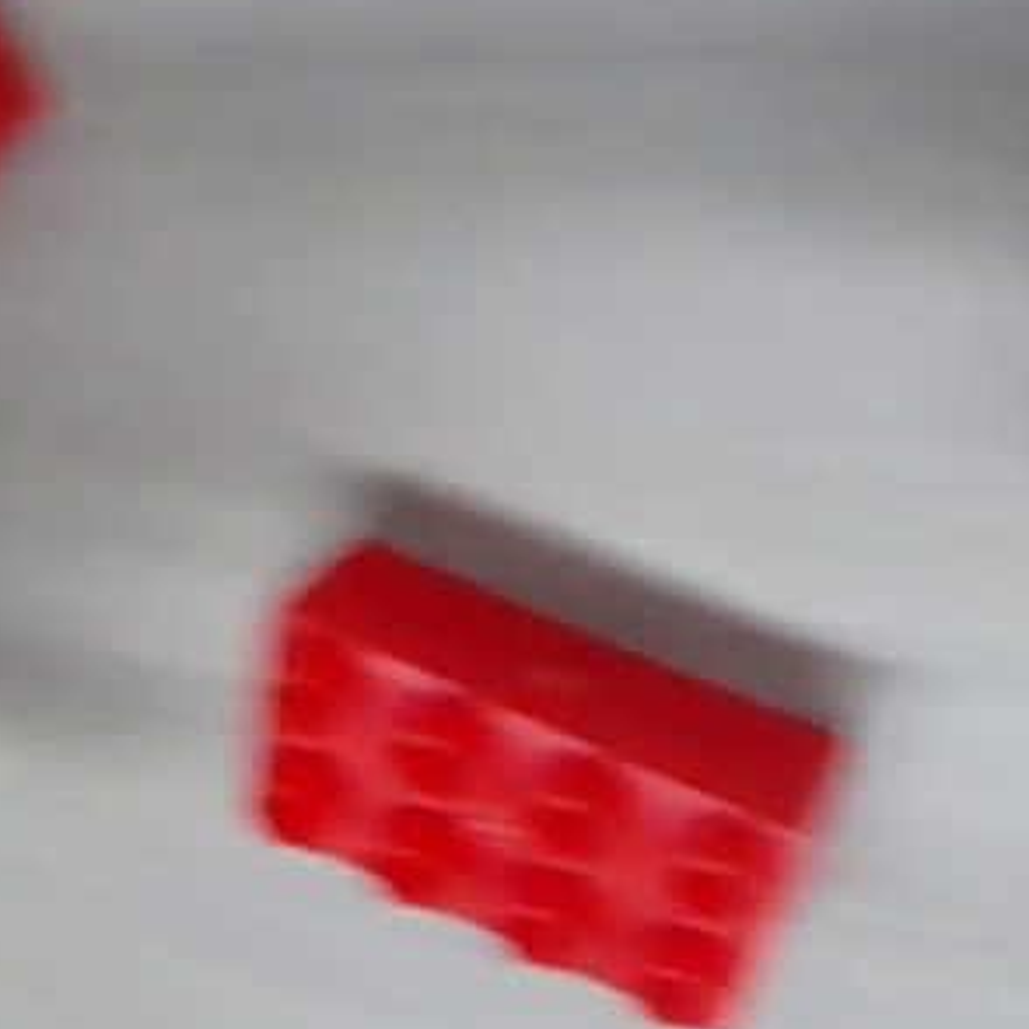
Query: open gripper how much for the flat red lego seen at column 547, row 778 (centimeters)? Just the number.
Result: 3.5
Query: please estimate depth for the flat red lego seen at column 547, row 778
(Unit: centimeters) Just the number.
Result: 15.1
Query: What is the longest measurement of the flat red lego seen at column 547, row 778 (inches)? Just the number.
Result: 2.4
